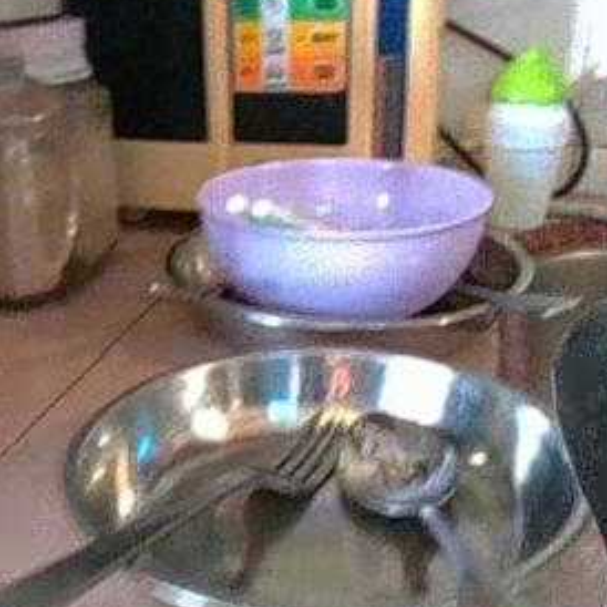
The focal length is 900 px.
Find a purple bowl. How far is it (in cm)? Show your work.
Position in the image: (289, 271)
Edges: (205, 229), (477, 245)
Span in pixels = sqrt((477 - 205)^2 + (245 - 229)^2) = 272 px
Physical span: about 12.4 cm
Distance from the camera = focal length * physical span / span in pixels = 900 * 12.4 / 272 = 41.0 cm
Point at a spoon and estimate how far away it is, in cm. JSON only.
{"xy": [397, 466], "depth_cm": 31.5}
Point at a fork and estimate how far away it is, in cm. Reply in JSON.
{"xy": [23, 592], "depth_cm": 22.6}
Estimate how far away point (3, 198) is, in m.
0.445
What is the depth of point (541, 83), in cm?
53.9
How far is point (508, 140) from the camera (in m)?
0.549
